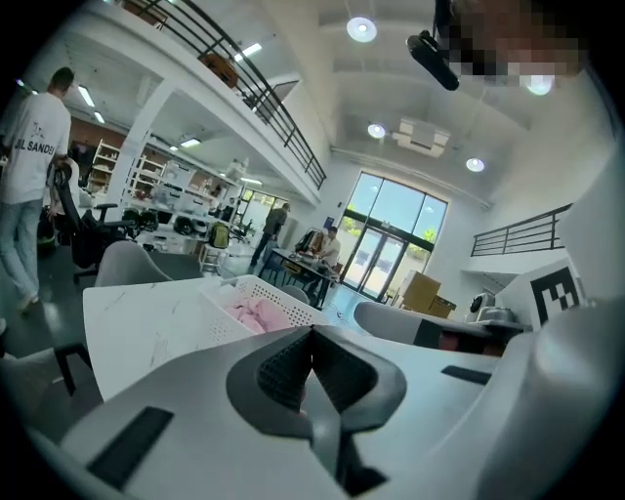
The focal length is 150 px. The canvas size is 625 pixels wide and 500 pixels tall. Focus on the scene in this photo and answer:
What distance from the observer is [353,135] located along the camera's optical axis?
471.0cm

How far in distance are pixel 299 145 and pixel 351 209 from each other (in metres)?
2.921

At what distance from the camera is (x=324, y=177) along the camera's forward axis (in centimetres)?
570.4

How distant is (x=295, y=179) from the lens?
4.074 m

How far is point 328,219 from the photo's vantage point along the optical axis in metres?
5.565

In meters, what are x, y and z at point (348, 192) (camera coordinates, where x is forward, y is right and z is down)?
(5.445, 1.426, -2.246)

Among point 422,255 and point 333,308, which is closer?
point 333,308

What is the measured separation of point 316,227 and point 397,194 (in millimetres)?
3394

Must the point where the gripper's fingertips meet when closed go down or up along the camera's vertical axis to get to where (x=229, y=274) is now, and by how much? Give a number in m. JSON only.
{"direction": "down", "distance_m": 0.403}

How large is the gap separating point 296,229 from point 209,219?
12.327 feet

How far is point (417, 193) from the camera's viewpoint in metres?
4.740

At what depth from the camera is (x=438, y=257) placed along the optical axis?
416.8 cm

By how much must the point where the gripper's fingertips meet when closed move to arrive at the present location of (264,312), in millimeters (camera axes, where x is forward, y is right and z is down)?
(340, -162, 148)

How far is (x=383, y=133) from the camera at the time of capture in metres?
3.579

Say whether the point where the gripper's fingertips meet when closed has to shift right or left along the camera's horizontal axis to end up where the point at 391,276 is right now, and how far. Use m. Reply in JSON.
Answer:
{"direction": "right", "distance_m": 2.799}

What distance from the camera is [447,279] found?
12.946 feet

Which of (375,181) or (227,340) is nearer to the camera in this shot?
(227,340)

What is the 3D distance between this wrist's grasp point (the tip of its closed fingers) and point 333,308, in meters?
3.349

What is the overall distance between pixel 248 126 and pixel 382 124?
4.042 meters

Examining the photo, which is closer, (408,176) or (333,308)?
(333,308)

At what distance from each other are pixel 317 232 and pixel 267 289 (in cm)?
467.7

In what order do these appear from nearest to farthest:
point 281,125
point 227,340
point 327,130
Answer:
point 227,340
point 281,125
point 327,130

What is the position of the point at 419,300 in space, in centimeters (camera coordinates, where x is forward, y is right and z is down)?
(305.1, 263.9, 122.0)

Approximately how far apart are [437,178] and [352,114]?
3559 mm

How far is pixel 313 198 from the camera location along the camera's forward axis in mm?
5394

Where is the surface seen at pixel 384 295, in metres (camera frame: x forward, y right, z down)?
(4.740, 2.538, 1.569)

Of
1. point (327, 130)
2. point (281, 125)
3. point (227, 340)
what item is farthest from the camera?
point (327, 130)
